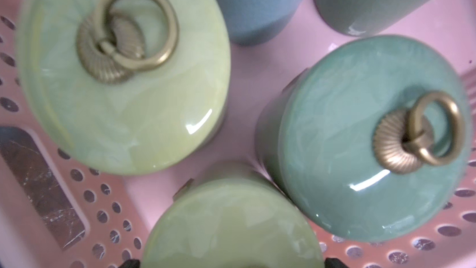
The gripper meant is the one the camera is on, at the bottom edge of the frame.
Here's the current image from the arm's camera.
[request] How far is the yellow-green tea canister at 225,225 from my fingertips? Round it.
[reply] 3 centimetres
